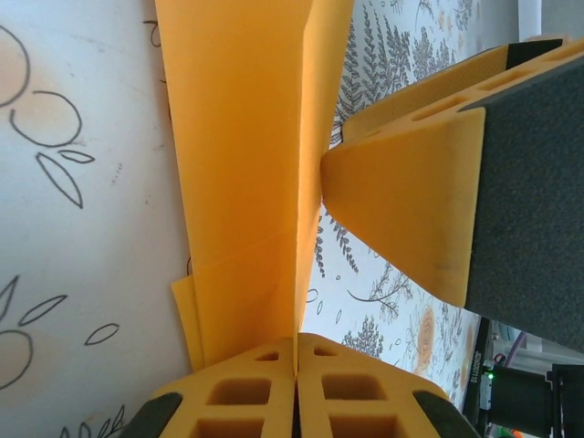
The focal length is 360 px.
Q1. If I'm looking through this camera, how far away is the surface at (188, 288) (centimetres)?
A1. Its depth is about 7.8 cm.

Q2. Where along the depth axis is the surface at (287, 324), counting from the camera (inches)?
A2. The camera is 3.7 in from the surface at (287, 324).

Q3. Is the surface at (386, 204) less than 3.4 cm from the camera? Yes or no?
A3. No.

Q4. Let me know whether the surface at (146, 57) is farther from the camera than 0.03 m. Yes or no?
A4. Yes.

